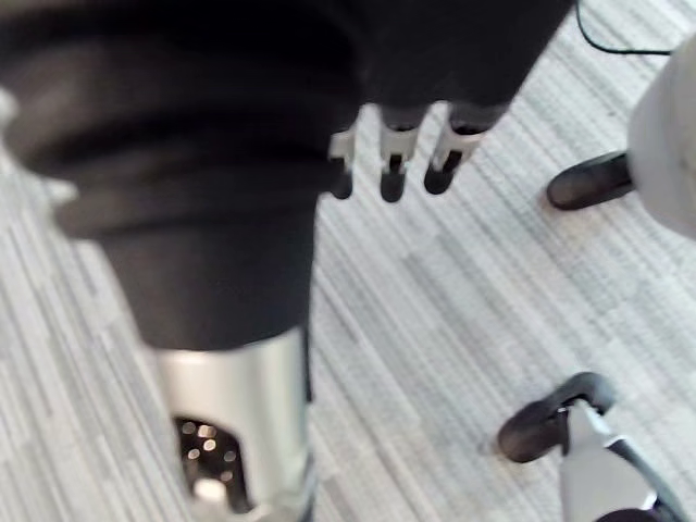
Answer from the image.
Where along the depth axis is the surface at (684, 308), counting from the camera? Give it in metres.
0.461 metres
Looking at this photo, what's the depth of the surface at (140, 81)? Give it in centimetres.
9.1 centimetres
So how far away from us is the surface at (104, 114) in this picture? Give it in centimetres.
9.3 centimetres
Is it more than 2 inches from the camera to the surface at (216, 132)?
Yes
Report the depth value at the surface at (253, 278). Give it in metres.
0.096 metres
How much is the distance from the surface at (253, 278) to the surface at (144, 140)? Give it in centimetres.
5.5 centimetres
